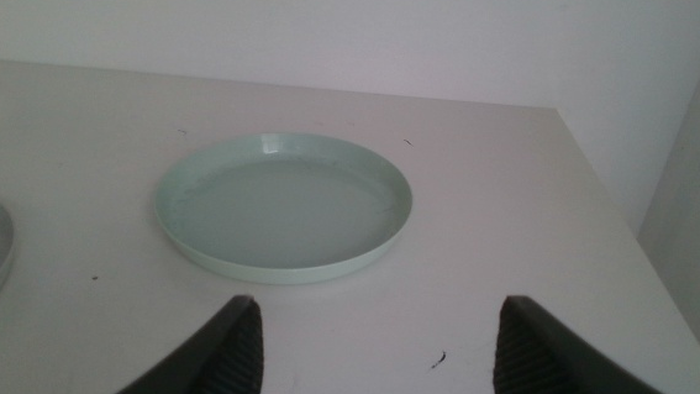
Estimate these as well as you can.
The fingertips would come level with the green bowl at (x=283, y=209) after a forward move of 11.1in.
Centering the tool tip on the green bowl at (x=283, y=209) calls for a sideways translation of 2.3in left.
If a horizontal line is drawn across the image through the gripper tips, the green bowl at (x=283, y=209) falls above it.
